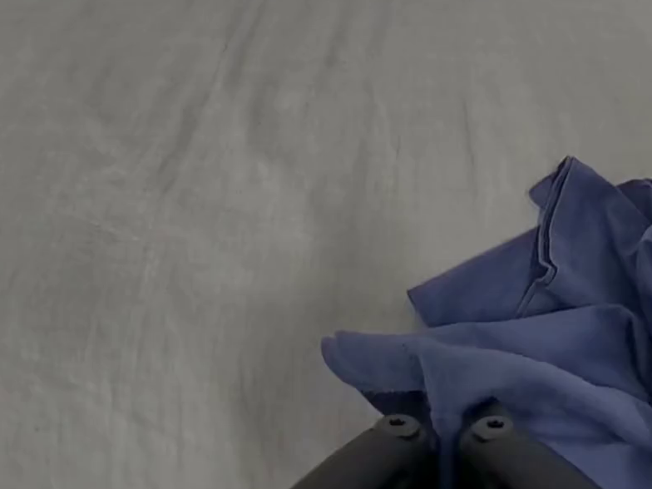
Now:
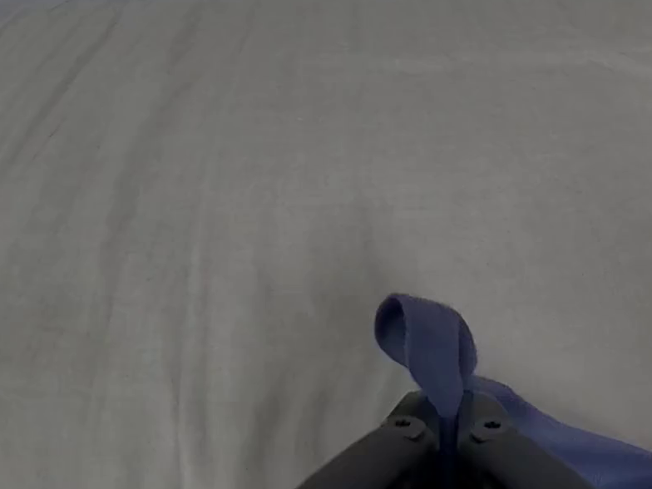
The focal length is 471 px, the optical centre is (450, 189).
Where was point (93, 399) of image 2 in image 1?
[159, 49]
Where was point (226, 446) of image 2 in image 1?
[254, 77]
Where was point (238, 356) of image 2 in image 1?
[279, 36]
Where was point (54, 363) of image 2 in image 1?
[133, 31]
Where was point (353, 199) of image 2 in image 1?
out of view
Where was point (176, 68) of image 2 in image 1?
out of view
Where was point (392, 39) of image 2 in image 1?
out of view
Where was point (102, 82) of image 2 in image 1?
out of view
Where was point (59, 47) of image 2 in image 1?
out of view
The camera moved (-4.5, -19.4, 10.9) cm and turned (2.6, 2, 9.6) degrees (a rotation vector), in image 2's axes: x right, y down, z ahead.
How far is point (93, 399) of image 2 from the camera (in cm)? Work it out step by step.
Match in image 1: (159, 49)
Lens distortion: too large to triangulate
Depth by eye ~ 22.5 cm
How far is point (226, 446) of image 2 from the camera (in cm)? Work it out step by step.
Match in image 1: (254, 77)
Lens distortion: too large to triangulate
Depth by eye ~ 22.8 cm
